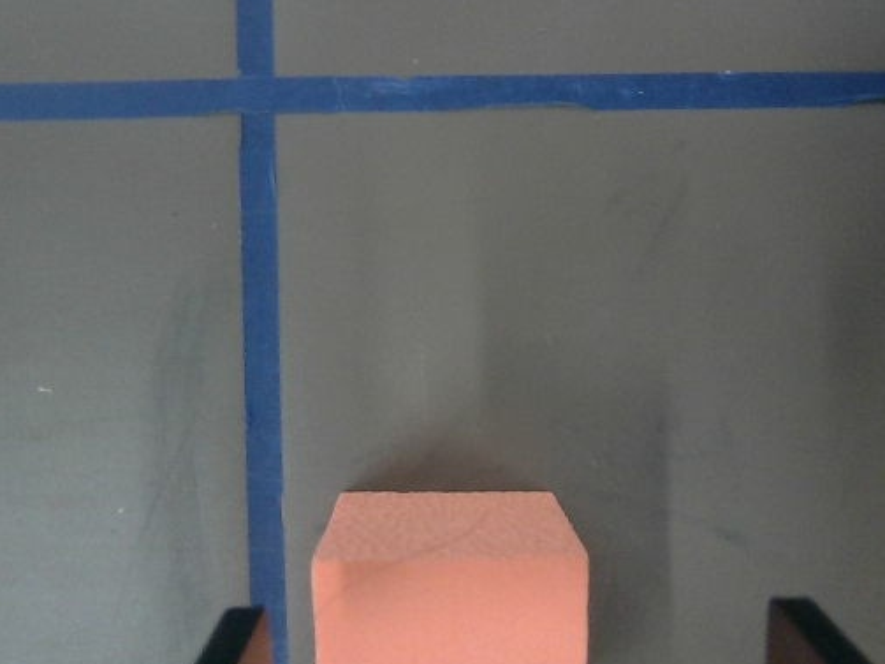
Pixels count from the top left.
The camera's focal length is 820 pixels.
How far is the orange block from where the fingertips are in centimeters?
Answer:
1.6 cm
